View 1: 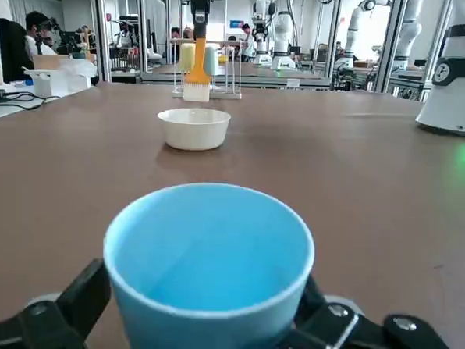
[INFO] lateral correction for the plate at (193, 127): Left.
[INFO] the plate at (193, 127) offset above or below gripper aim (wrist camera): Up: 2.7 inches.
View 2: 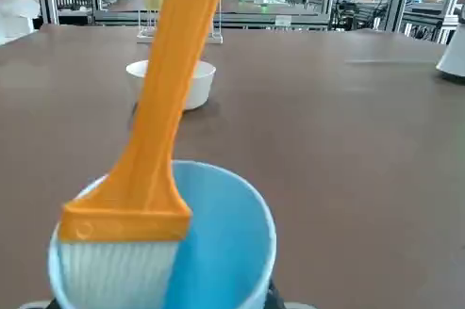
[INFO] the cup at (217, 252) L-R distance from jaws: Right: 0.7 inches.
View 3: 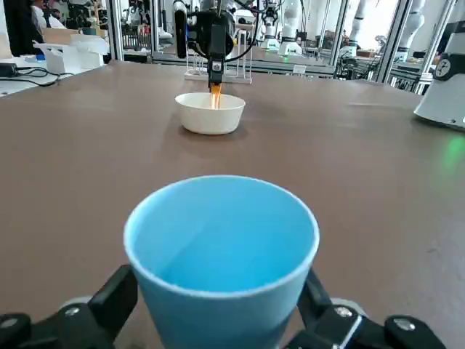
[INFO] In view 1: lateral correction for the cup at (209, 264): Right: 0.2 inches.
